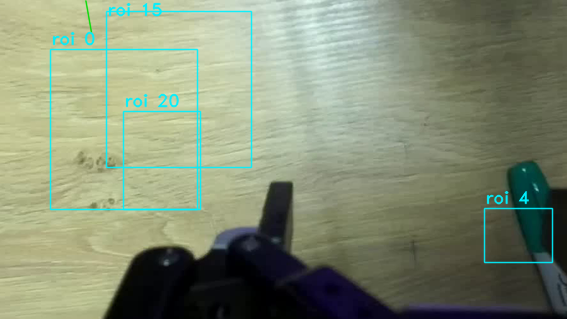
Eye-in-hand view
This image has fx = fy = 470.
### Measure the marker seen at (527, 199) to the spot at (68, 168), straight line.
~0.279 meters

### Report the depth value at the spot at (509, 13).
~0.261 meters

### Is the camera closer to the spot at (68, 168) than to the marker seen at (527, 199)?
no

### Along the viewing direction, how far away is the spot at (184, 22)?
~0.287 meters

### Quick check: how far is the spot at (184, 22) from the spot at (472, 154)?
~0.190 meters

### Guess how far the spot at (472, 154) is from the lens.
~0.272 meters

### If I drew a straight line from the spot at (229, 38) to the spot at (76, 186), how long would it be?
~0.136 meters

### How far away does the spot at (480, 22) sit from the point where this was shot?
~0.263 meters

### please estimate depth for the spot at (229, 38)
~0.285 meters

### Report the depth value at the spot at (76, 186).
~0.309 meters

